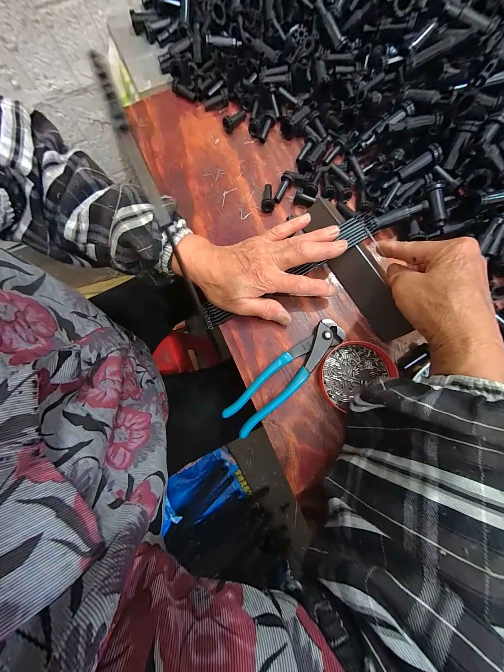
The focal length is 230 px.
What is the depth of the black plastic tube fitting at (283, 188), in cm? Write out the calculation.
Edge pixels: (290, 171), (277, 204)
True size across the line of sight ≈ 4.7 cm
Size in the image = √((290 - 277)² + (204 - 171)²) = 35 px
Depth = focal length × true size / size in the image = 230 × 4.7 / 35 = 30.9 cm
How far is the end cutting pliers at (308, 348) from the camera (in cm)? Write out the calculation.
Edge pixels: (237, 437), (344, 331)
True size across the line of sight ≈ 17.0 cm
Size in the image = √((344 - 237)² + (437 - 331)²) = 151 px
Depth = focal length × true size / size in the image = 230 × 17.0 / 151 = 25.9 cm
